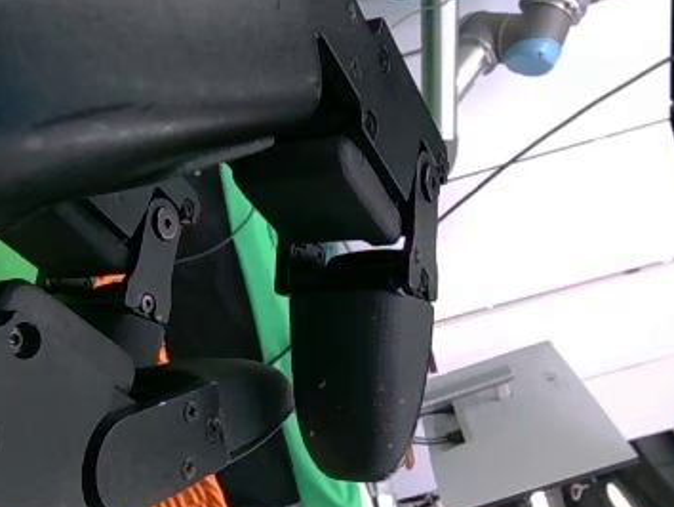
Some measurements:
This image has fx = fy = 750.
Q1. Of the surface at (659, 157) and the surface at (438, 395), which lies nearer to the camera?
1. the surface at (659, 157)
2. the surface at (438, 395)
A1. 2. the surface at (438, 395)

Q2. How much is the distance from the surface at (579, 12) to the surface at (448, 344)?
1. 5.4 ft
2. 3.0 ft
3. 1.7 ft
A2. 2. 3.0 ft

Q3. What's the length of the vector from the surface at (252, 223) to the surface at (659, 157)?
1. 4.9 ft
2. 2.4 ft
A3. 1. 4.9 ft

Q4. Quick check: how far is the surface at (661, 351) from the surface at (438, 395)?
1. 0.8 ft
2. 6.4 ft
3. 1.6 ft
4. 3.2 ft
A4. 4. 3.2 ft

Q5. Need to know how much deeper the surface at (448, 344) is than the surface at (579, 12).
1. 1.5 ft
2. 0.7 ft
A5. 1. 1.5 ft

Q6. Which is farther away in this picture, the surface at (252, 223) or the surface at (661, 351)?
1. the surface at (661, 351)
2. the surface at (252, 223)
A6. 1. the surface at (661, 351)

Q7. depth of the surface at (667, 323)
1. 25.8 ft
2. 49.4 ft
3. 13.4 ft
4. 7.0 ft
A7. 4. 7.0 ft

